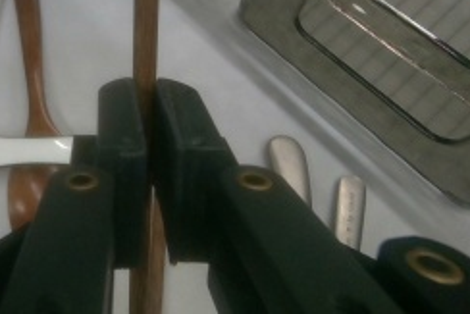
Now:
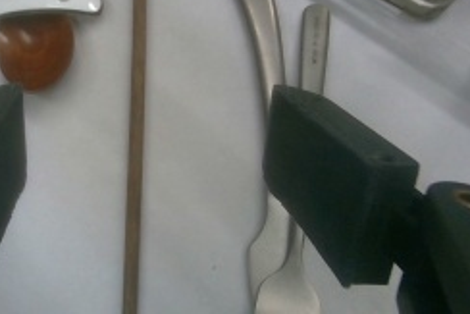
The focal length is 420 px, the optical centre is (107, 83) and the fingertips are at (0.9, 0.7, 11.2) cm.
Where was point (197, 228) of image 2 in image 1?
out of view
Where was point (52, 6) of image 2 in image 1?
[69, 163]
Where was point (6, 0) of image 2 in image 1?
[19, 145]
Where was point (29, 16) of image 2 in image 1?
[44, 169]
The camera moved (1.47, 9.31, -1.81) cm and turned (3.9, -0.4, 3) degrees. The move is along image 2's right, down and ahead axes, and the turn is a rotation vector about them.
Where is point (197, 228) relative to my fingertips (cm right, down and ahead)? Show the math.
Match in image 1: out of view, so can't triangulate
Estimated depth ≈ 17.8 cm
Right of the camera = (x − centre x) × depth / focal length = (197 − 107) × 17.8 / 420 = 3.8 cm
Down from the camera = (y − centre y) × depth / focal length = (228 − 83) × 17.8 / 420 = 6.1 cm
Offset = (right, down, depth) − fingertips = (3.8, 6.1, 17.8) − (0.9, 0.7, 11.2) = (2.9, 5.4, 6.6) cm
Between the fingers? no
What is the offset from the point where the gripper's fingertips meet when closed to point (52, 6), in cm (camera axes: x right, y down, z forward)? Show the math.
Match in image 1: (69, 163)
Lens distortion: small
With the camera's turn undone = (69, 163) rotated by (-3.9, 0.4, -3) degrees = (76, 195)
Parallax in y = 195 − 6 = 189 px
Pixels from centre = 195 − 83 = 112 px
Depth = (focal length × move down − pixels from centre × move ahead) / parallax = (420 × 9.31 − 112 × (-1.81)) / 189 = (3910.2 − (-202.72)) / 189 = 4112.92 / 189 = 21.8 cm
Right of the camera = (x − centre x) × depth / focal length = (52 − 107) × 21.8 / 420 = -2.9 cm
Down from the camera = (y − centre y) × depth / focal length = (6 − 83) × 21.8 / 420 = -4.0 cm
Offset = (right, down, depth) − fingertips = (-2.9, -4.0, 21.8) − (0.9, 0.7, 11.2) = (-3.8, -4.7, 10.6) cm
Between the fingers? no
